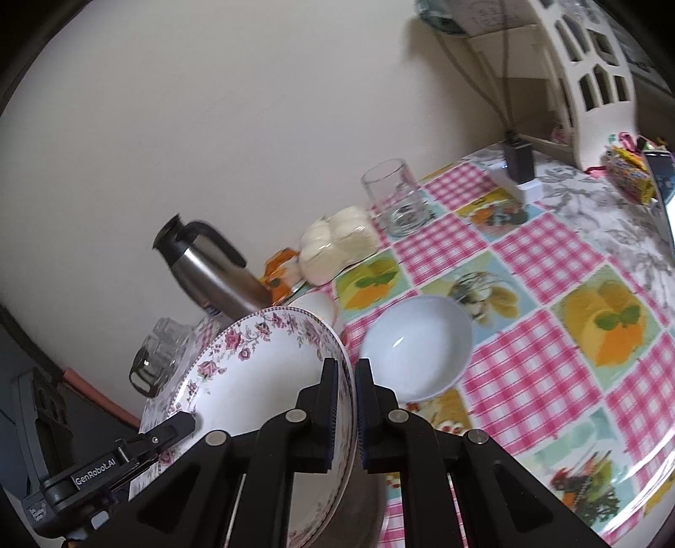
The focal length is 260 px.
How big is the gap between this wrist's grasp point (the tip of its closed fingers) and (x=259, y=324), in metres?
0.091

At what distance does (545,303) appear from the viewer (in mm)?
223

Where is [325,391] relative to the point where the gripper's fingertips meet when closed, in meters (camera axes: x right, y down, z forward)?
(-0.007, 0.000, -0.034)

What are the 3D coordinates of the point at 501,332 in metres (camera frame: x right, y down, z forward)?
(0.171, 0.038, 0.239)

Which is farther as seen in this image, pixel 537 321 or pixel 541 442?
pixel 537 321

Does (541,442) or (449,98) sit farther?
(449,98)

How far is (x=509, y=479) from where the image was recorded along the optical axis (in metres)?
0.046

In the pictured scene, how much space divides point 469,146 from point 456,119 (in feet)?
0.254

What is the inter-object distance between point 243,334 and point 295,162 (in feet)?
1.481

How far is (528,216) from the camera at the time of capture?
0.982ft

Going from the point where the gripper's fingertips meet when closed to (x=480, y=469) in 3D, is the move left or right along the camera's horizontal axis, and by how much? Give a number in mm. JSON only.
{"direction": "right", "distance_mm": 36}

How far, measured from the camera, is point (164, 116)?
0.381 m

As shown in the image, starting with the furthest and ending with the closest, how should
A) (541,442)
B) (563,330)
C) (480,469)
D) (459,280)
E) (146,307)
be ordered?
(146,307) → (459,280) → (563,330) → (541,442) → (480,469)

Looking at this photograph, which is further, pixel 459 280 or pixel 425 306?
pixel 459 280

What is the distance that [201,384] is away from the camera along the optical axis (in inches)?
7.53

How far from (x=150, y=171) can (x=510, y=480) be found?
0.747 m

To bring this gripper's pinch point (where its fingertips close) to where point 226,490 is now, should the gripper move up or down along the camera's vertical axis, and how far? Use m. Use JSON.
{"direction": "down", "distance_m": 0.018}

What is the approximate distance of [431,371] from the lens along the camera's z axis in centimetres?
25.0

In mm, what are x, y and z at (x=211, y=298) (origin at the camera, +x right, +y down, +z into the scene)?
(-247, 3, 448)

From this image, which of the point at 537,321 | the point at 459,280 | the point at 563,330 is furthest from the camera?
the point at 459,280

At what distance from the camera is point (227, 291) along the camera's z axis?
45.7cm

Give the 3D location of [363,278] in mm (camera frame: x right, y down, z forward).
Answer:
(35, -30, 418)

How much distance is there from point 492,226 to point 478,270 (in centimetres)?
9.0

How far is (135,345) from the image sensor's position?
0.765 meters

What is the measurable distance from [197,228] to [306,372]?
35.0 centimetres

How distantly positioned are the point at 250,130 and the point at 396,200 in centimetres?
35.7

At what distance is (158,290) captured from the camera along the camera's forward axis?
648 millimetres
